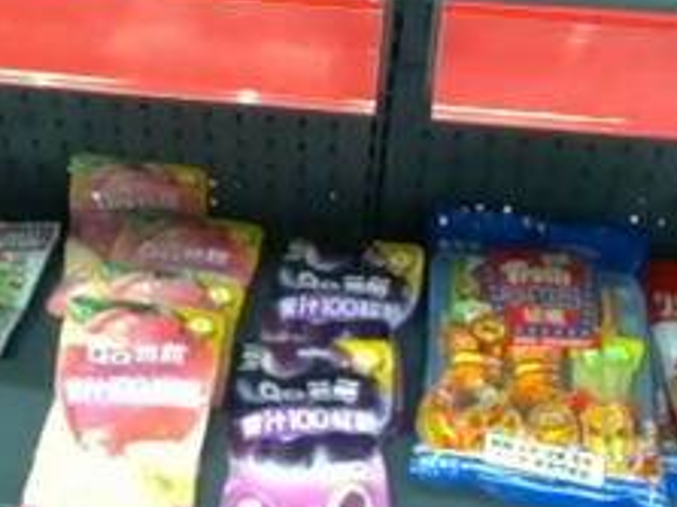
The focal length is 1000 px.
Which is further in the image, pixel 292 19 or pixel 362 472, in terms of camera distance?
pixel 362 472

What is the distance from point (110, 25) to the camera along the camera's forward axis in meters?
0.324

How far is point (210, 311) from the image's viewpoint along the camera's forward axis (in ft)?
2.329

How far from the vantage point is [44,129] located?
0.774 metres

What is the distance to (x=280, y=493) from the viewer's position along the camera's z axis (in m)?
0.636

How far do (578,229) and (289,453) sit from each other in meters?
0.293

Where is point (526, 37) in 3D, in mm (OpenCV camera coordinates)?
(60, -69, 320)

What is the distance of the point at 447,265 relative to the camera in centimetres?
74.7

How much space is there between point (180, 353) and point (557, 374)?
25.7 centimetres

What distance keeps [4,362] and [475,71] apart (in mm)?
500

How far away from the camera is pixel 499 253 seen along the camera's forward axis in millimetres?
755

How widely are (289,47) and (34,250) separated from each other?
505 millimetres

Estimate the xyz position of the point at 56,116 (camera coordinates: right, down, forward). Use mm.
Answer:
(-225, -108, 762)

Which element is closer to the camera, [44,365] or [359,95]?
[359,95]

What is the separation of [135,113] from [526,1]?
1.621 feet

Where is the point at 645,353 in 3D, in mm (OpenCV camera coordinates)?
(213, 70, 712)

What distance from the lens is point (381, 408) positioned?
0.686 metres

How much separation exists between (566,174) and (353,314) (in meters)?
0.199

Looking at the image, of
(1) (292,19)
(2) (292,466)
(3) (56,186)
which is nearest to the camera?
(1) (292,19)

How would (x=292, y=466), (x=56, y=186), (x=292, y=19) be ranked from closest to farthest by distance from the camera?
(x=292, y=19), (x=292, y=466), (x=56, y=186)

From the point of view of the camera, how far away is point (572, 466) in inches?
25.37

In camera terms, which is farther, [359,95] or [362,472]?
[362,472]

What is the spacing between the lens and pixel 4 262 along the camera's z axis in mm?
764
